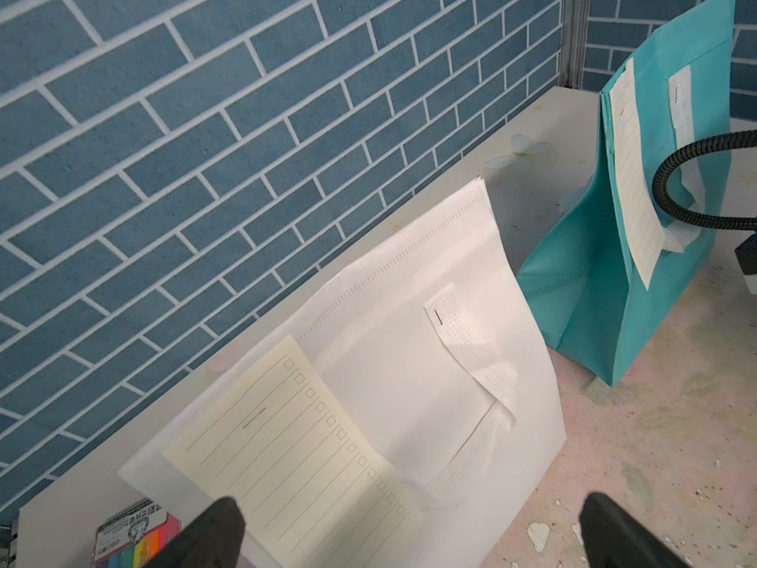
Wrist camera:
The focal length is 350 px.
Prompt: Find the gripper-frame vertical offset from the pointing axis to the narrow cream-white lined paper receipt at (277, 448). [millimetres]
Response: down 46 millimetres

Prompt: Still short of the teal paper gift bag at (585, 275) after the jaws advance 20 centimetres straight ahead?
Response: yes

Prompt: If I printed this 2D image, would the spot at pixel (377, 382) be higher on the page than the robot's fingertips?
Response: yes

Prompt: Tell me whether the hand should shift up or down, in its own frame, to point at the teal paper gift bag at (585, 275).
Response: down

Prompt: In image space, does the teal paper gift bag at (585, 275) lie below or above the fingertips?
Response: above

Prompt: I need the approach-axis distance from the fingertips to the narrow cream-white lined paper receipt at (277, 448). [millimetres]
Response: 57 millimetres

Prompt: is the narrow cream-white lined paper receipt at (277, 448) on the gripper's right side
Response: no

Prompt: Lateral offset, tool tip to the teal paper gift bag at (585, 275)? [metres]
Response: right 0.164 metres

